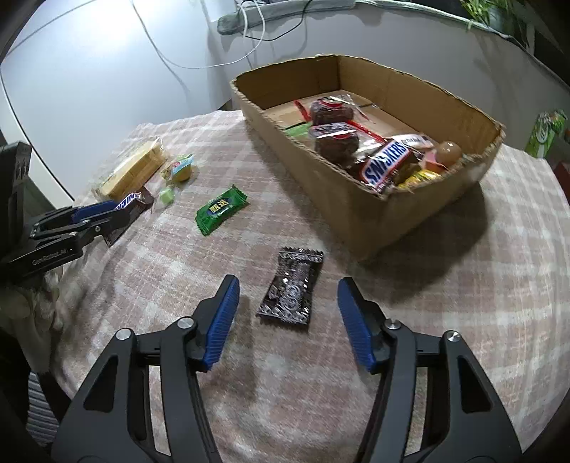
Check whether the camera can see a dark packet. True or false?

True.

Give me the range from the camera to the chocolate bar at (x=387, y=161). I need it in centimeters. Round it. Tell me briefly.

The estimated depth of the chocolate bar at (x=387, y=161) from the camera is 14 cm.

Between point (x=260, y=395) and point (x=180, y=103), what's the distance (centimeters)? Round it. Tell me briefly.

The distance separating point (x=260, y=395) and point (x=180, y=103) is roughly 65 cm.

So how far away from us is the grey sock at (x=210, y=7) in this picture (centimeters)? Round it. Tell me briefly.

I can't find the grey sock in this picture.

